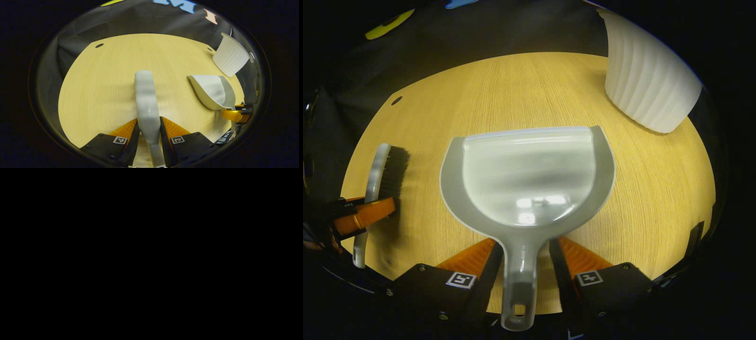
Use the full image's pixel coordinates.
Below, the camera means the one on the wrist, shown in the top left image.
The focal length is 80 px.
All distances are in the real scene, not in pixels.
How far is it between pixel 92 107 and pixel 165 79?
0.23 m

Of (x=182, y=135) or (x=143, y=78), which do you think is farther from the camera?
(x=143, y=78)

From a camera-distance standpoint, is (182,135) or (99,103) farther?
(99,103)

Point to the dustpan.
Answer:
[213,92]

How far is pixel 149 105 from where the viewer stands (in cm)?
12.7

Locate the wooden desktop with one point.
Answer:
(105, 77)

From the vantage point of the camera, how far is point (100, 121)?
133mm

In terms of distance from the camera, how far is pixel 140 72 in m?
0.16

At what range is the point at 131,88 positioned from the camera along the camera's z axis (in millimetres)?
190

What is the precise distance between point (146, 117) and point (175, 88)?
0.421 feet

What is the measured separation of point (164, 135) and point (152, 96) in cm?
8.3

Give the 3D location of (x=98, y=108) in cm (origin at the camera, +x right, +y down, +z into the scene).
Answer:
(-13.3, 7.0, 15.1)

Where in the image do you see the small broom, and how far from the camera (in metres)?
(146, 98), 0.134 metres

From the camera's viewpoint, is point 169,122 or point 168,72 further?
point 168,72

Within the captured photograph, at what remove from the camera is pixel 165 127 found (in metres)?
0.10

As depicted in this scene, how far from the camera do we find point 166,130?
0.09 meters

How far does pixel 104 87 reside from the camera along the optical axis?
185 mm

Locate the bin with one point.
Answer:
(230,58)

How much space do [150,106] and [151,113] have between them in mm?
14

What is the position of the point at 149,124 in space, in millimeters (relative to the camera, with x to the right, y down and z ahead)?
(0, 77, 110)

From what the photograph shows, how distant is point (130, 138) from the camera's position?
0.07 meters
